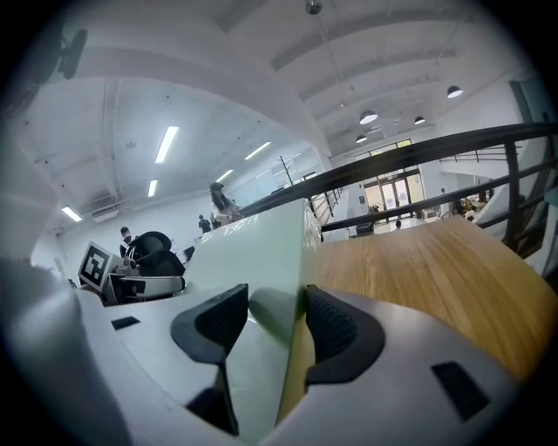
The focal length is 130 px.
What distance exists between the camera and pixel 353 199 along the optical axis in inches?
270.50

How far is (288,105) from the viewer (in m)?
2.25

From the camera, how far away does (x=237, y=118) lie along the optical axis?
10.943ft

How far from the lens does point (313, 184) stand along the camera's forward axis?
0.57 m

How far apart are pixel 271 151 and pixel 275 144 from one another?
1.187 feet

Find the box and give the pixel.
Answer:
(254,252)

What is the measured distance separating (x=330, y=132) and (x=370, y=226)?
5602 millimetres

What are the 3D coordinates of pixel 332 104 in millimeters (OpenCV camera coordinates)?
(1904, -4057, 3463)

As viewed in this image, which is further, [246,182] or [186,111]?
[246,182]

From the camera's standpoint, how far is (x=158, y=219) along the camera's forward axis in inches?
169.42

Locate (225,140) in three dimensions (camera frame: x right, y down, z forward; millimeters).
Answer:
(-1914, -2958, 4212)

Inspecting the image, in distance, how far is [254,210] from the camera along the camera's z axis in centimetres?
78.9

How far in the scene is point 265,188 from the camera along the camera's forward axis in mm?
5864

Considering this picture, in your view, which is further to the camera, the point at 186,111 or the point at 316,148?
the point at 316,148

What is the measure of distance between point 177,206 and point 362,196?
30.786 ft

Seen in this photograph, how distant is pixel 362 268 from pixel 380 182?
8156mm

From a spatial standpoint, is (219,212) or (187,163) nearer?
(219,212)

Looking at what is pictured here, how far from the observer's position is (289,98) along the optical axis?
7.928 feet
